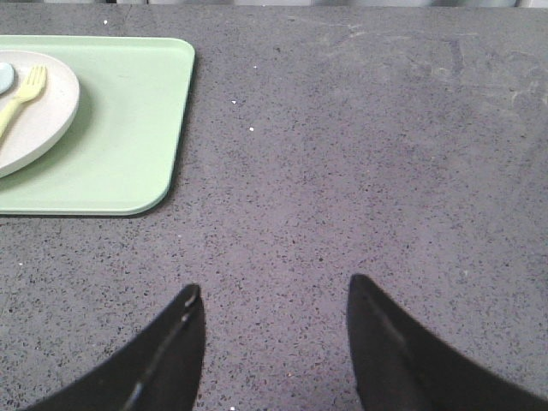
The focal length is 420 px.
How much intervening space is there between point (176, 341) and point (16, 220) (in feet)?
1.105

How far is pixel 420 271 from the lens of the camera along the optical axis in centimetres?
33.3

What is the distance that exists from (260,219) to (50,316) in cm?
17.3

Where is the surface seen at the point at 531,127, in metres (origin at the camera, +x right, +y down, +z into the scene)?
(0.271, -0.071, 0.444)

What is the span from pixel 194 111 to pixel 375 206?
21.5cm

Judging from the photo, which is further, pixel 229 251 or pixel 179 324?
pixel 229 251

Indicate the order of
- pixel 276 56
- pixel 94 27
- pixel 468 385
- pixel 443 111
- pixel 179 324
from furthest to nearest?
1. pixel 94 27
2. pixel 276 56
3. pixel 443 111
4. pixel 179 324
5. pixel 468 385

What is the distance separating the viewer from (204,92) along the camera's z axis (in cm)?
47.1

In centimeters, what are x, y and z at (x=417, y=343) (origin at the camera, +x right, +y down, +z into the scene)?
(2.7, 2.8, 7.9)

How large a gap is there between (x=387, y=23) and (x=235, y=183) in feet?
1.127

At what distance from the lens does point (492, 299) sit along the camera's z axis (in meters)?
0.320

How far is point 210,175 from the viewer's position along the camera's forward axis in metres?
0.394

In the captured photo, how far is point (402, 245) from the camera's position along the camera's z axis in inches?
13.73

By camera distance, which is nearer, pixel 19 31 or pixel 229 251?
pixel 229 251

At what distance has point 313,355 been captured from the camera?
0.291 m

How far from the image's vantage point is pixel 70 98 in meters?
0.450

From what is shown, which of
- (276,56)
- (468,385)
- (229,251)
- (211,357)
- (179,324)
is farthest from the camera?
(276,56)

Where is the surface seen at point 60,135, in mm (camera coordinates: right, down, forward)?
(-199, -57, 402)

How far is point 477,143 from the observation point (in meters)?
0.427

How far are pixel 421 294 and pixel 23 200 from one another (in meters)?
0.340

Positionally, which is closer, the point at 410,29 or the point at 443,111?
the point at 443,111

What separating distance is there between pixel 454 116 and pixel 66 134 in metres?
0.401

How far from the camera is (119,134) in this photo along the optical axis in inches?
16.71
